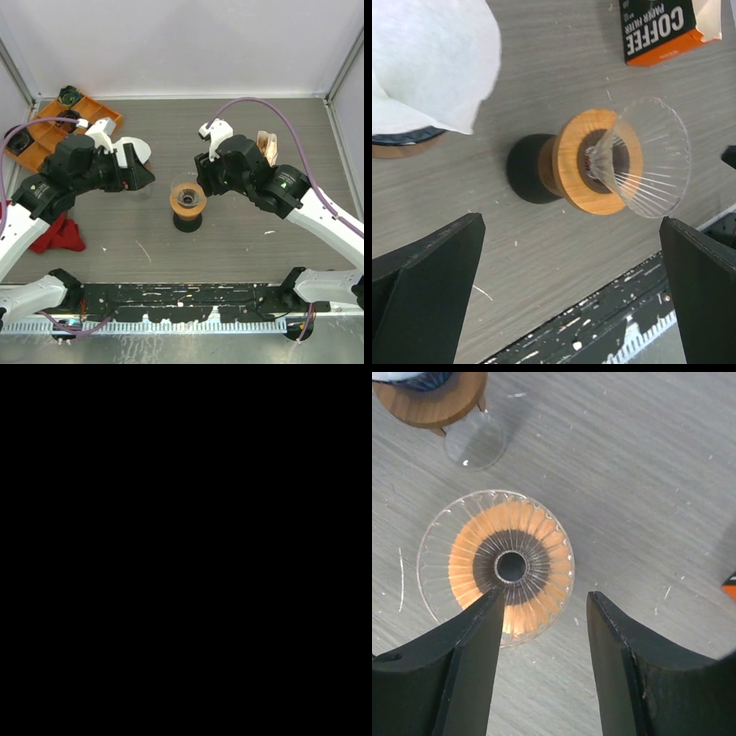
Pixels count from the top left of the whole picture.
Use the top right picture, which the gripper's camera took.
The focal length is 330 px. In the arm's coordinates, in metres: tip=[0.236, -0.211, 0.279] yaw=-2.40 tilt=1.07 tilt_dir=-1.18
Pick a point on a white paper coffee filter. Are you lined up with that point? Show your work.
White paper coffee filter: at (383, 61)
Going straight down, the gripper lands at: (448, 217)
Offset right in the picture ≈ -0.075 m
Offset up in the picture ≈ 0.100 m
Picture right, in the arm's axes = (cos(yaw), sin(yaw)) = (cos(-2.40), sin(-2.40)) = (-0.737, -0.675)
Picture up, in the arm's axes = (-sin(yaw), cos(yaw)) = (0.675, -0.737)
Move = offset right · picture right + offset up · picture up = -0.075 · (-0.737, -0.675) + 0.100 · (0.675, -0.737) = (0.123, -0.023) m
New position = tip + move = (0.236, -0.211) + (0.123, -0.023) = (0.359, -0.234) m
Length of the move = √(0.123² + (-0.023)²) = 0.125 m
Lined up (within 0.02 m)? 0.125 ≥ 0.02, so no
